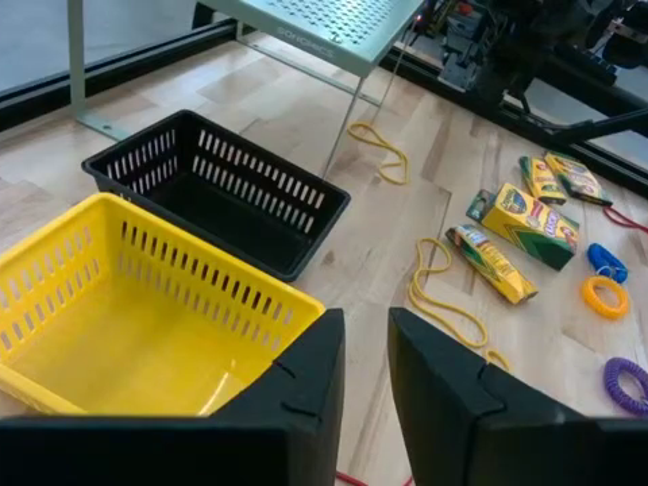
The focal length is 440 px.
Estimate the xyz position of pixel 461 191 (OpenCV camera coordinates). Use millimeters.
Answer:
(162, -61, 516)

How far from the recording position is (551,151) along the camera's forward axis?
27.66 inches

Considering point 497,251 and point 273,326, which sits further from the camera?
point 497,251

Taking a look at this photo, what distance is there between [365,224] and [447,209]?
0.12 m

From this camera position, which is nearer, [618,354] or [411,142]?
[618,354]

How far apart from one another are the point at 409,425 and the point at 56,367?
217mm

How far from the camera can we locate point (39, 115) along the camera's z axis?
1.233 feet

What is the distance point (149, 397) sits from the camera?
9.28 inches

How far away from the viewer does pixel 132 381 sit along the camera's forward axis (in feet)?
0.79

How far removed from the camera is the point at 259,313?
0.830ft

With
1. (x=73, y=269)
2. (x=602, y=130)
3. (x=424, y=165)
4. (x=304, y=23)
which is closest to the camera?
(x=73, y=269)

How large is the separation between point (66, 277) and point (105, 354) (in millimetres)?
50

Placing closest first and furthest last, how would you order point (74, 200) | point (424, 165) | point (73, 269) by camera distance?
point (73, 269)
point (74, 200)
point (424, 165)

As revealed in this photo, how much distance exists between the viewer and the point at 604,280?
0.45 meters

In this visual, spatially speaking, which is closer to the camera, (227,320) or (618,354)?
(227,320)

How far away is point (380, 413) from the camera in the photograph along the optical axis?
0.27 m

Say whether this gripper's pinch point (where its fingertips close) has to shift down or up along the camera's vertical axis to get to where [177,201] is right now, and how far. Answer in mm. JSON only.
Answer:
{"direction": "up", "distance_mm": 53}

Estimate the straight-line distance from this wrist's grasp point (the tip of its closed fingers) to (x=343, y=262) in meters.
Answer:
0.26

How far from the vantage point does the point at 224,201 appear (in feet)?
1.19

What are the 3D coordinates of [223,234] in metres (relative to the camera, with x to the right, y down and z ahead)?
(-0.078, -0.007, 0.339)

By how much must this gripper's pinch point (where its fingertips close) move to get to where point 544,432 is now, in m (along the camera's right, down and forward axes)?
(0.011, -0.001, -0.065)

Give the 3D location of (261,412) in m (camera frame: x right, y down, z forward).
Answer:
(-0.008, 0.023, 0.058)

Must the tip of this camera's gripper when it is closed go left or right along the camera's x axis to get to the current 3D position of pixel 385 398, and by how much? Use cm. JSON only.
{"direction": "right", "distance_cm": 2.9}

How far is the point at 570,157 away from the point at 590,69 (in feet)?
1.19

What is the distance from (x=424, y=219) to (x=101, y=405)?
330 millimetres

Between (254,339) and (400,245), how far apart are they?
187 millimetres

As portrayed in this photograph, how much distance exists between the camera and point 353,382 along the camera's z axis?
0.28m
